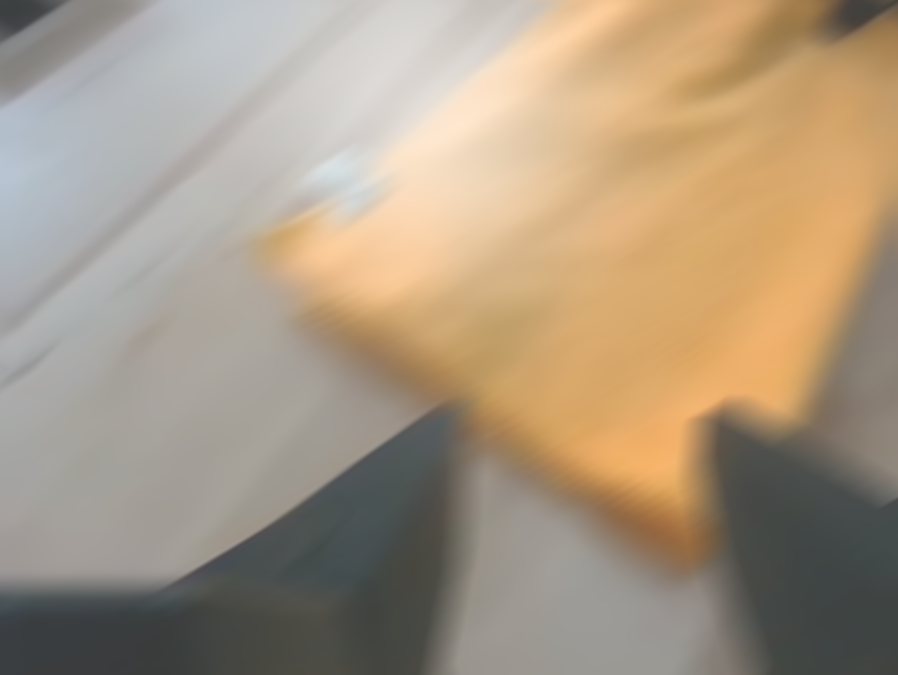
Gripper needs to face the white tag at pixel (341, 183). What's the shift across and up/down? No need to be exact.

8cm left and 1cm up to line up with the white tag at pixel (341, 183).

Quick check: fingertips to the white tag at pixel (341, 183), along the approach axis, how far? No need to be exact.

17cm along the approach axis.

